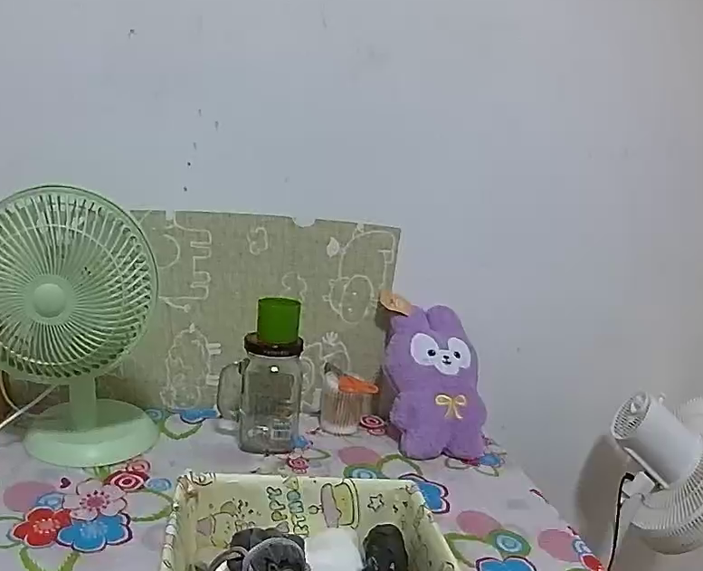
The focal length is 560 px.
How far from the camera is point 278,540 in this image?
328 mm

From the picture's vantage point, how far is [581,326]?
904 millimetres

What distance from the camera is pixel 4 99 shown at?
631 millimetres

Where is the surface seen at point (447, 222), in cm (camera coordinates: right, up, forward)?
(14.2, 9.6, 81.5)

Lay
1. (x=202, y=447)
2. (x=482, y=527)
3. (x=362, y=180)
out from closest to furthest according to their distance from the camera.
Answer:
(x=482, y=527), (x=202, y=447), (x=362, y=180)

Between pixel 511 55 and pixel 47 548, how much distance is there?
88.1 centimetres

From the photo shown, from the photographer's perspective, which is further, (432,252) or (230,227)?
(432,252)

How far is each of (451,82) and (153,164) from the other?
435mm

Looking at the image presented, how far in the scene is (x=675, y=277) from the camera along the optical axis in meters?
0.94

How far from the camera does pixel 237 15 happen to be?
694 millimetres

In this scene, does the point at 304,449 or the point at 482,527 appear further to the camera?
the point at 304,449

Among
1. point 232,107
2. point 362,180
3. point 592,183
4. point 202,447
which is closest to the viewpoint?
point 202,447

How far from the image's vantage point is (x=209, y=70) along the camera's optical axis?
2.294 feet

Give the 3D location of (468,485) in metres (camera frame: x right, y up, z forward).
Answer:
(0.150, -0.236, 0.644)

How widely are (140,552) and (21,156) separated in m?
0.55

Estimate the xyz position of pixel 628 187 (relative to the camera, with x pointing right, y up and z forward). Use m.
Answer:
(0.483, 0.191, 0.880)

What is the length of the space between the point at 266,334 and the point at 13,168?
1.375 feet

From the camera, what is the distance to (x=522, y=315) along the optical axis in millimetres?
872

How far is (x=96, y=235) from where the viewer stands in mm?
495

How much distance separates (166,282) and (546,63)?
0.67 metres

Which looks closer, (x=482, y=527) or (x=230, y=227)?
(x=482, y=527)

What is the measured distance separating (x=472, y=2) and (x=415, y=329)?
509 mm

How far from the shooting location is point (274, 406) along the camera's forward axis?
0.65 meters
